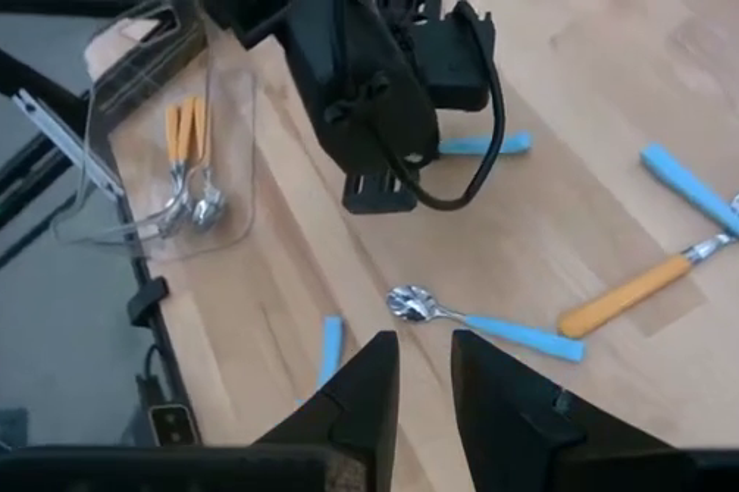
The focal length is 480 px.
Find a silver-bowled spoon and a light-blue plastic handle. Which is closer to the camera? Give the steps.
Silver-bowled spoon: pixel (415, 307), depth ≈ 39.1 cm
Light-blue plastic handle: pixel (561, 347), depth ≈ 33.8 cm
Comparison: 33.8 < 39.1
Closer: light-blue plastic handle
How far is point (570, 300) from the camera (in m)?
0.352
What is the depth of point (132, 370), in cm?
163.3
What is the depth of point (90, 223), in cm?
59.9
